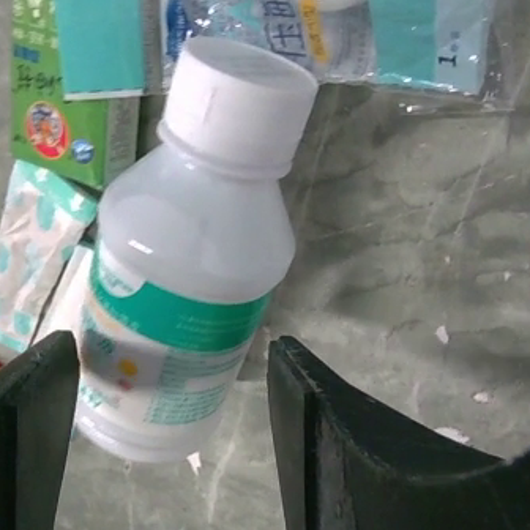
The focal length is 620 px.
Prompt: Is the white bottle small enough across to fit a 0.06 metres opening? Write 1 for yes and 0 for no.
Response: 1

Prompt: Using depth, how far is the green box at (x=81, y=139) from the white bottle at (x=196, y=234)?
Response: About 0.051 metres

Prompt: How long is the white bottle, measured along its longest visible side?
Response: About 0.102 metres

